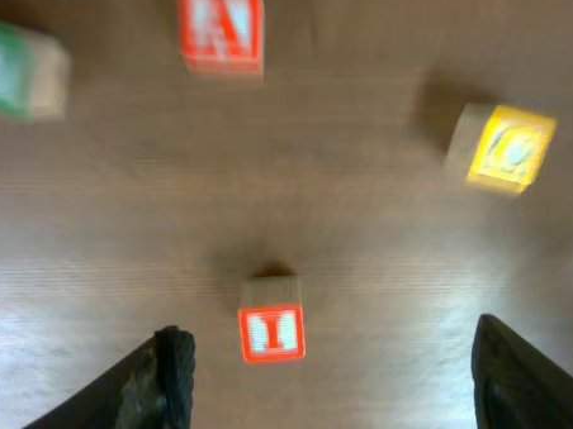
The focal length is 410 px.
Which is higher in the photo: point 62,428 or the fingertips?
the fingertips
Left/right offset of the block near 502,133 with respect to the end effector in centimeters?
right: 8.0
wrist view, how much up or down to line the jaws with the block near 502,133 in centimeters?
up: 2.1
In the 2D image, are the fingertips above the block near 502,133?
no
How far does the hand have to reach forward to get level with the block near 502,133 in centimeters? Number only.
10.1
